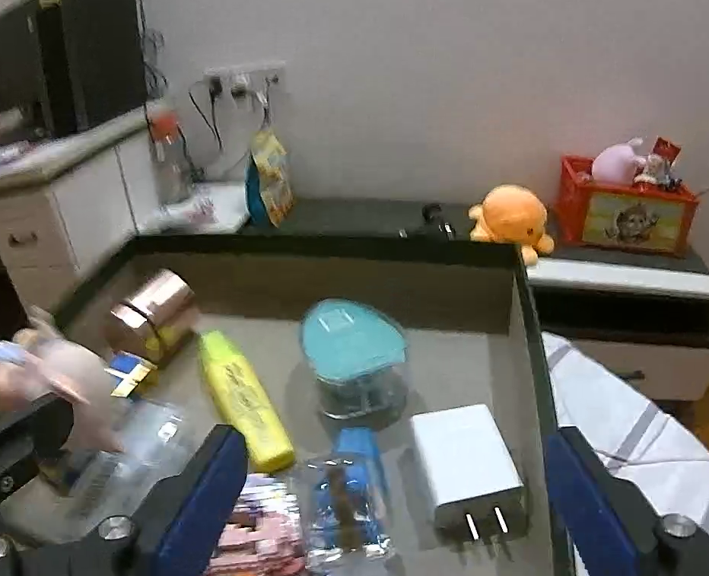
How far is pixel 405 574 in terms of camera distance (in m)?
0.163

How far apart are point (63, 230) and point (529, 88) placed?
3.776 ft

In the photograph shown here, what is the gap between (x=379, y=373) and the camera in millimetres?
222

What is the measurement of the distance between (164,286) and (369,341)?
0.138m

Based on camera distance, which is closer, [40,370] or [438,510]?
[40,370]

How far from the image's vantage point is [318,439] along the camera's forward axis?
0.227 metres

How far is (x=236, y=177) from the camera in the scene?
4.354ft

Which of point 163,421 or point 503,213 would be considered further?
point 503,213

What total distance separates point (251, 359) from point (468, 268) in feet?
0.479

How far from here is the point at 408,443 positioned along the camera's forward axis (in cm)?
22.2

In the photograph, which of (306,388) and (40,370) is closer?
(40,370)

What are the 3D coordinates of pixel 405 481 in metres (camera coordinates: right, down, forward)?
(0.023, 0.089, 0.203)

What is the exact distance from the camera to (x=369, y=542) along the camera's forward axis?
0.144m

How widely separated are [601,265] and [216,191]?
102.9 centimetres

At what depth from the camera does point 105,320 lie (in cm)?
26.1

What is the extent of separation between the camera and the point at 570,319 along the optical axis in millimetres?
955

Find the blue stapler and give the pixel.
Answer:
(356,453)

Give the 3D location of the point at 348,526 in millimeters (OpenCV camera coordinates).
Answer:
(-3, 82, 147)
